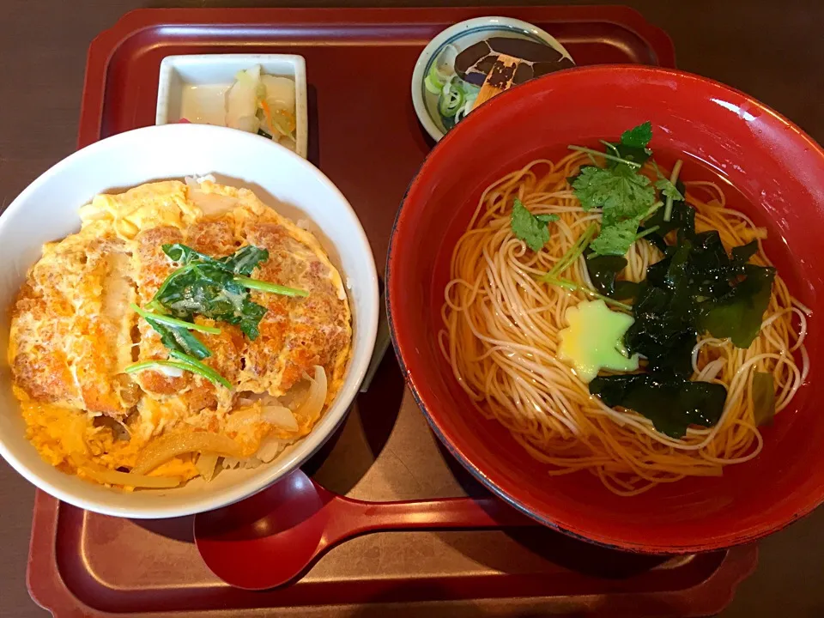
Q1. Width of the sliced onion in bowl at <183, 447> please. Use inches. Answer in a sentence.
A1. The sliced onion in bowl at <183, 447> is approximately 0.3 in in width.

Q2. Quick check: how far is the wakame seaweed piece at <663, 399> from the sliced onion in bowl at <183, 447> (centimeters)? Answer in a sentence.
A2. The direct distance between the wakame seaweed piece at <663, 399> and the sliced onion in bowl at <183, 447> works out to 20.4 cm.

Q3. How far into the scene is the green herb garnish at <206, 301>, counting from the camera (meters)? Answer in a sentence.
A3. The range from the camera to the green herb garnish at <206, 301> is 0.304 m.

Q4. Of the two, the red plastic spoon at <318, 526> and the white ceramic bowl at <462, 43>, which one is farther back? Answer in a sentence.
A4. Depth comparison of the red plastic spoon at <318, 526> and the white ceramic bowl at <462, 43>: the farther is the white ceramic bowl.

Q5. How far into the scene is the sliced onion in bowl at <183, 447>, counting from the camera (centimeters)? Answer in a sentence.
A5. From where the picture was taken, the sliced onion in bowl at <183, 447> is about 29.8 cm away.

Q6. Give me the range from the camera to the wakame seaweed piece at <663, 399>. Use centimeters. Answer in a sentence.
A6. The distance between the lens and the wakame seaweed piece at <663, 399> is 31.3 cm.

